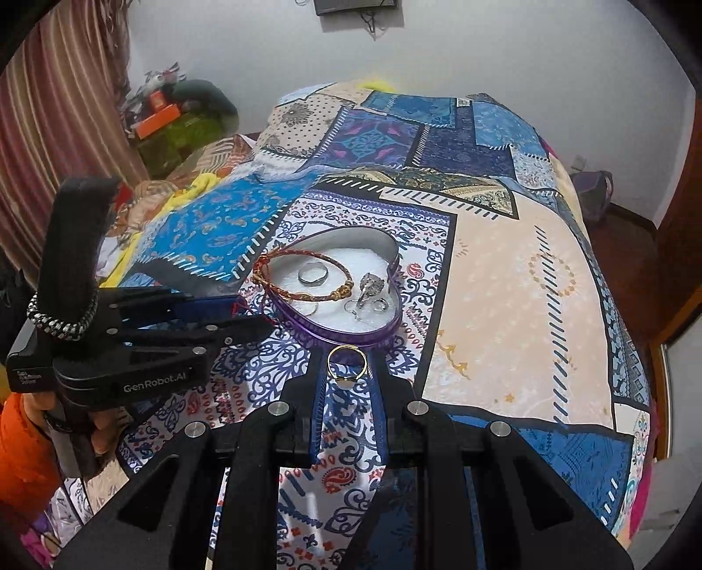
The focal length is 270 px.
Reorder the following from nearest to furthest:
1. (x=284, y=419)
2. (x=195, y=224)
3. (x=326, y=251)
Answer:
(x=284, y=419), (x=326, y=251), (x=195, y=224)

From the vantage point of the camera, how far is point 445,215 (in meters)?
0.257

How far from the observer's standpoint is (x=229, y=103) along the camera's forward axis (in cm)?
131.6

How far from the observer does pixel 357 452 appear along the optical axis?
12.5 cm

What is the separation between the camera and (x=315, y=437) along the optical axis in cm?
7.0

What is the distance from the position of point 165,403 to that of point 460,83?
1546 mm

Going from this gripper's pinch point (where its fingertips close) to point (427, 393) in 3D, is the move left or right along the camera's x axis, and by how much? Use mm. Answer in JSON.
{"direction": "right", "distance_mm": 50}

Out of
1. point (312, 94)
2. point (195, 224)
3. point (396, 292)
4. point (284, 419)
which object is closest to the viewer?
point (284, 419)

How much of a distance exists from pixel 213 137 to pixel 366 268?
1.808 metres

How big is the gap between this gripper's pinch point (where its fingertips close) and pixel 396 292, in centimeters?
5.9

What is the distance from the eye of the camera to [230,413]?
5.87 inches

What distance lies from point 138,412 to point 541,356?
30.7cm

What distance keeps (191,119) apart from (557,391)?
1.874 meters

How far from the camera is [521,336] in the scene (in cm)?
16.5

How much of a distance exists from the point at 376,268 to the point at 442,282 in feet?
0.186

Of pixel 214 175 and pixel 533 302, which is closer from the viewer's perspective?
pixel 533 302

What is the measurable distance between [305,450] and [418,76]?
1.507 meters

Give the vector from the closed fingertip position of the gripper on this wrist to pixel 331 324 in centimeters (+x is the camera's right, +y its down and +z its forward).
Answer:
(-0.7, -1.7, 2.3)

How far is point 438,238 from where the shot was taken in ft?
0.774

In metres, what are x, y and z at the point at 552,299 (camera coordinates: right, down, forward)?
(0.181, 0.008, 0.182)

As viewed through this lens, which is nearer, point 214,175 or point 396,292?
point 396,292

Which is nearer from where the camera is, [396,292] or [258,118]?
[396,292]

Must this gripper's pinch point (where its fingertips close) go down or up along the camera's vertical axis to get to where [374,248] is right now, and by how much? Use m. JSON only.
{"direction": "up", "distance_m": 0.069}

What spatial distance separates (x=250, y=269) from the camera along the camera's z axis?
0.241m

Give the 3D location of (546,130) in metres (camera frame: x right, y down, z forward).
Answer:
(1.091, -0.848, 0.942)

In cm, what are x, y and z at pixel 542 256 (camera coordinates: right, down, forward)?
(19.9, -3.3, 21.3)

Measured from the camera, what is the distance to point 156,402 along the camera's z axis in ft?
0.538
